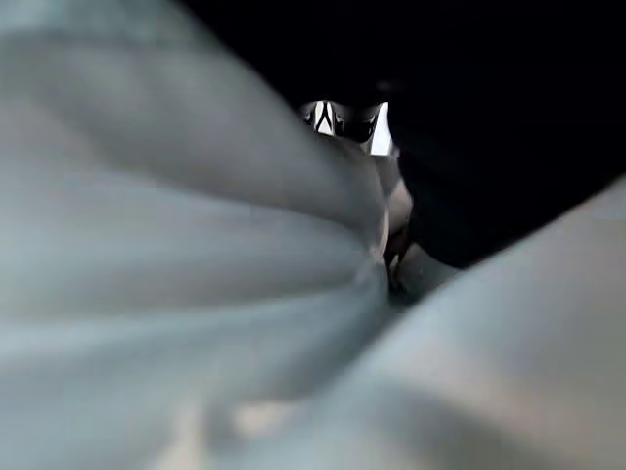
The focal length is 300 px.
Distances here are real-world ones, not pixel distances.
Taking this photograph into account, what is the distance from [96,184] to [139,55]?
0.107 ft

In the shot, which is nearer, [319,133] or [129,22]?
[129,22]

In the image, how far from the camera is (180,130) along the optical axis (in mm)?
73

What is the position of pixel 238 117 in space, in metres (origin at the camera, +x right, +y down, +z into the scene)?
(-0.022, -0.035, 0.080)

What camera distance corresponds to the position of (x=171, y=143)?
0.07m

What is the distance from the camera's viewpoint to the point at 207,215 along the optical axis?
70mm

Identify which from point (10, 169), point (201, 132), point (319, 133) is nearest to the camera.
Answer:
point (10, 169)

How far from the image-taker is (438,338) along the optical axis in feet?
0.18

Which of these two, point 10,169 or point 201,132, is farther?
point 201,132

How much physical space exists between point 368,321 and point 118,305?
0.06 meters

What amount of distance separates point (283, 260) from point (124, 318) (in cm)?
3.6

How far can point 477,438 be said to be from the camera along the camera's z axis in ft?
0.18

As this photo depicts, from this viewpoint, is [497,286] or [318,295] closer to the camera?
[497,286]

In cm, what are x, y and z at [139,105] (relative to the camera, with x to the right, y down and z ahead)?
(-4.1, -3.4, 6.9)

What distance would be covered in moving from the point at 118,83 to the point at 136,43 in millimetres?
11

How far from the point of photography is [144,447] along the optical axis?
0.06 metres

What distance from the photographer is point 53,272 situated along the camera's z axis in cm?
5.6

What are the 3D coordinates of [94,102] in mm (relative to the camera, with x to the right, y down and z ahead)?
(-48, -32, 65)

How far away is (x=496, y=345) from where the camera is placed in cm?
5.1

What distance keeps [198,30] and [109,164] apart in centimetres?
4.1

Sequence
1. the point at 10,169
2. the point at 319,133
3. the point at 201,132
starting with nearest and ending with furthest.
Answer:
the point at 10,169
the point at 201,132
the point at 319,133

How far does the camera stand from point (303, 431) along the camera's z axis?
5.6 centimetres
